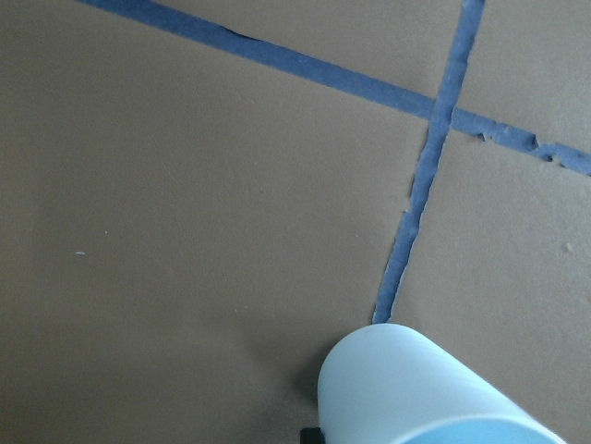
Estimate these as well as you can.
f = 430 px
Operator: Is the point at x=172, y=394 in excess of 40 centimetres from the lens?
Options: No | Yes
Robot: No
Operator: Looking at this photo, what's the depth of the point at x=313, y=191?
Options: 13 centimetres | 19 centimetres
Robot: 19 centimetres
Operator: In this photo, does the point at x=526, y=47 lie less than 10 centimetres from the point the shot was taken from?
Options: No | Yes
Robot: No
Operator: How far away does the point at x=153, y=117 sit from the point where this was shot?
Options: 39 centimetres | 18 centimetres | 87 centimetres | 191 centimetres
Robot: 18 centimetres
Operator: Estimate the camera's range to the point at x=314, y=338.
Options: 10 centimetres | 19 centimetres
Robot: 19 centimetres
